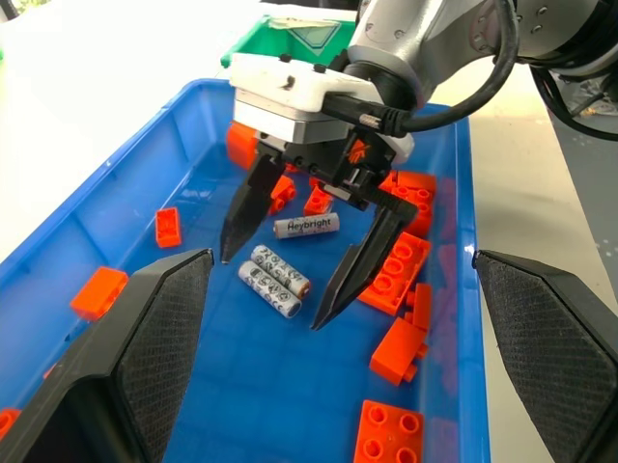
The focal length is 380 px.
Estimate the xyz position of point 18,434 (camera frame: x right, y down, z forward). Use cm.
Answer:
(-3.9, 2.6, 5.0)

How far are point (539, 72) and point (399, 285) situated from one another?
17.2cm

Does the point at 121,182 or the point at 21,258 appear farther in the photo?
the point at 121,182

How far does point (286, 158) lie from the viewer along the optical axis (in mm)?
201

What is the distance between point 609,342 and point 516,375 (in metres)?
0.03

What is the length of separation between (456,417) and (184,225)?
0.22 metres

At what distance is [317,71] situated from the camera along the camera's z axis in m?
0.14

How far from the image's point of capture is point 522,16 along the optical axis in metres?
0.20

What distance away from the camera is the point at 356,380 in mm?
203

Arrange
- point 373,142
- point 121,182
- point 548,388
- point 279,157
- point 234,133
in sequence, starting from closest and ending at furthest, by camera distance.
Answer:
point 548,388
point 373,142
point 279,157
point 121,182
point 234,133

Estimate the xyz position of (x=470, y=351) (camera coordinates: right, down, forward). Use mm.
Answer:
(67, 48, 156)

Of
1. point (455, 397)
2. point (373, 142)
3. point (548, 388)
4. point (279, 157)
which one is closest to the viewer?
point (548, 388)

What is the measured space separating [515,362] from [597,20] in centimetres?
21.6

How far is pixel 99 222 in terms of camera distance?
236mm

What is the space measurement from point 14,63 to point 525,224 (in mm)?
644

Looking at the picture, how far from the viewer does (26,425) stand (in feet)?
0.17

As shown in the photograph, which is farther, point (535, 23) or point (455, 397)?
point (535, 23)

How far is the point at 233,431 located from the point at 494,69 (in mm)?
198

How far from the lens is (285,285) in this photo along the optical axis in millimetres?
237

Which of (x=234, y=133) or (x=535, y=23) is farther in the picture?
(x=234, y=133)

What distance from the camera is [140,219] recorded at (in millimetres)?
272

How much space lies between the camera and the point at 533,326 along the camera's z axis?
0.08 meters

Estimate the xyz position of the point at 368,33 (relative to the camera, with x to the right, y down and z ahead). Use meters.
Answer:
(0.029, -0.102, 0.188)
